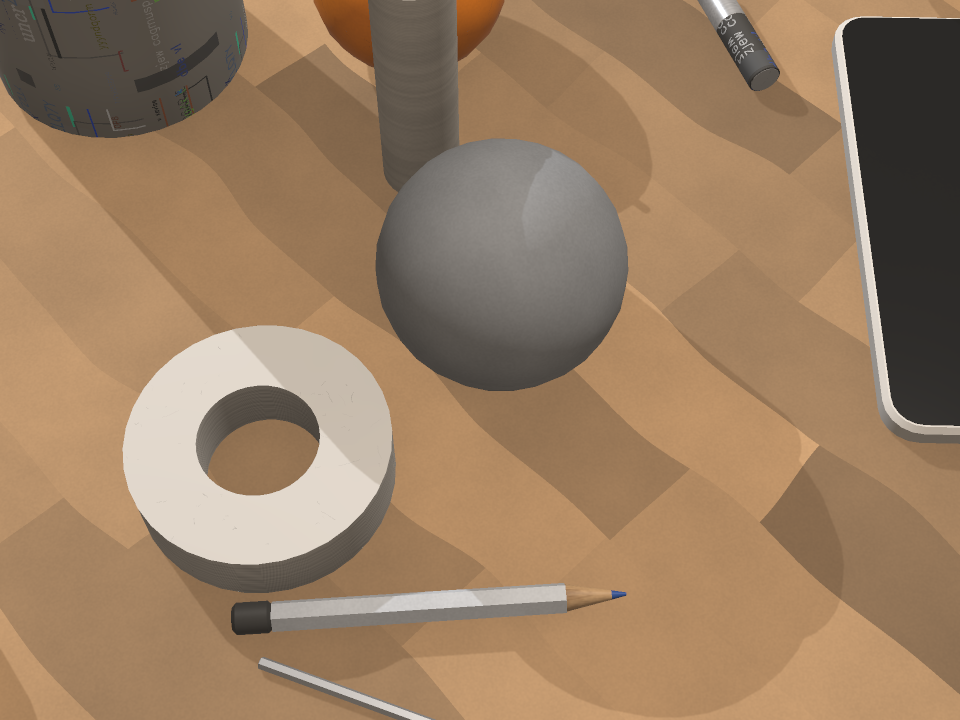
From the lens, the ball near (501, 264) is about 35 cm away.
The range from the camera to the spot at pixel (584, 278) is 36 cm.
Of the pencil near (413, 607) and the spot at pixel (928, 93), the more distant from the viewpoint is the spot at pixel (928, 93).
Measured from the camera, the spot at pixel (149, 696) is 36 cm away.
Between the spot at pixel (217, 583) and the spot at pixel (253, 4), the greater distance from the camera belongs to the spot at pixel (253, 4).
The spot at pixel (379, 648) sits 37 cm from the camera.
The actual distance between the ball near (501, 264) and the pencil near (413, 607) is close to 9 cm.
